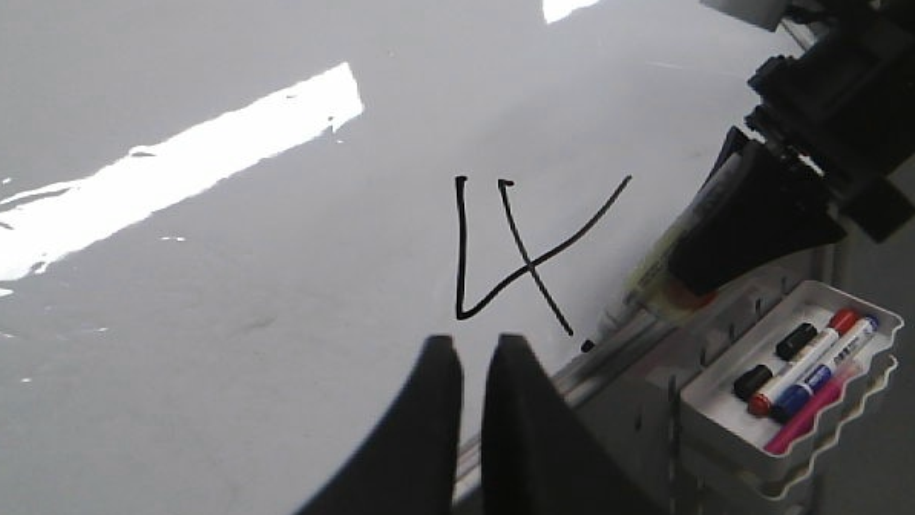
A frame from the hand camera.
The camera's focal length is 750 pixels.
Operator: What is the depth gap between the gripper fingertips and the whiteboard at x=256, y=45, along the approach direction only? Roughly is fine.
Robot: 12 in ahead.
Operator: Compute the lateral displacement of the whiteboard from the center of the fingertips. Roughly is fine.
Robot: Maybe 4 in left.
